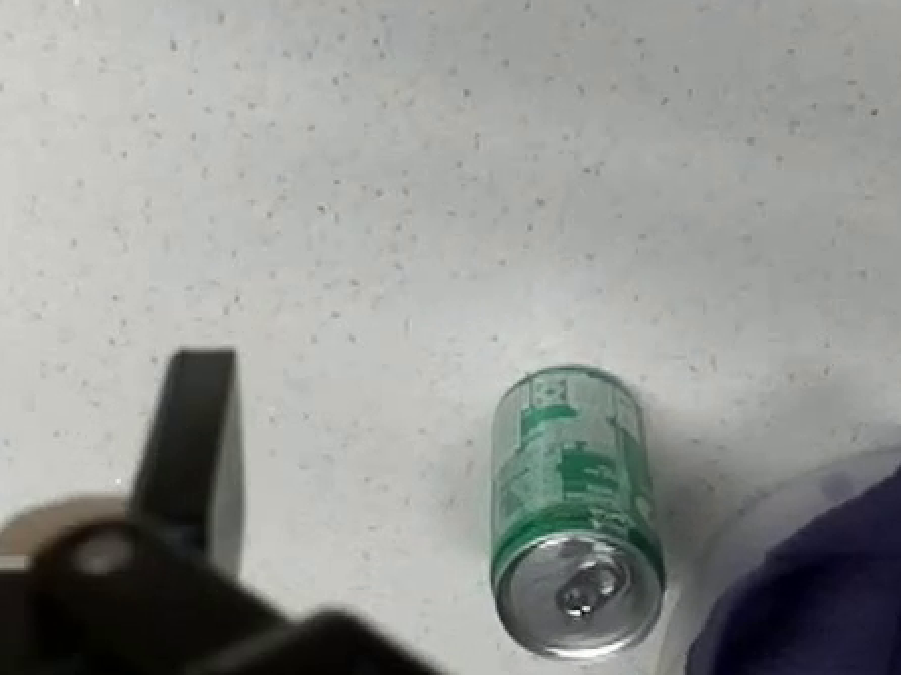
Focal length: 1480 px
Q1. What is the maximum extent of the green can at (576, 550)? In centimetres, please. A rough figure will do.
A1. 11cm

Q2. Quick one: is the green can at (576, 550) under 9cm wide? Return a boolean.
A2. true

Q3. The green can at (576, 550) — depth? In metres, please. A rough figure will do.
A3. 0.47m

